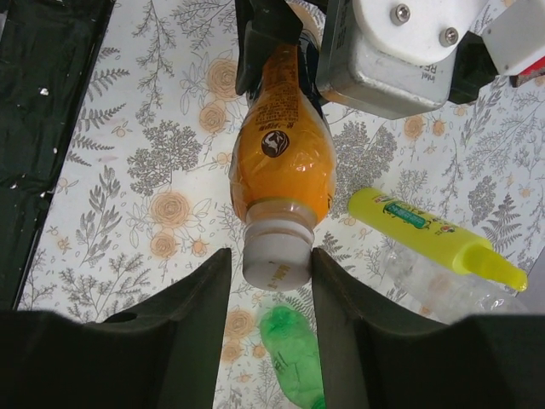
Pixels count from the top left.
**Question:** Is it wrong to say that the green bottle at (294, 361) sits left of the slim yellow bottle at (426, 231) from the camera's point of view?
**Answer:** no

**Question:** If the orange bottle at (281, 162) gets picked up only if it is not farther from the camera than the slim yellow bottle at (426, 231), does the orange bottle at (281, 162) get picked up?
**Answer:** yes

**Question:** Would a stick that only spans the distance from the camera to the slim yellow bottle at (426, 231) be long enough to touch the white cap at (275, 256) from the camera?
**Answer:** yes

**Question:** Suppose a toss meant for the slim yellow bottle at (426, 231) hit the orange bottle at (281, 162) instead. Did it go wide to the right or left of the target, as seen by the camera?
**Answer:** left

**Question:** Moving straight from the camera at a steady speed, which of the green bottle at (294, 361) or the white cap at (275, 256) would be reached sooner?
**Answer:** the white cap

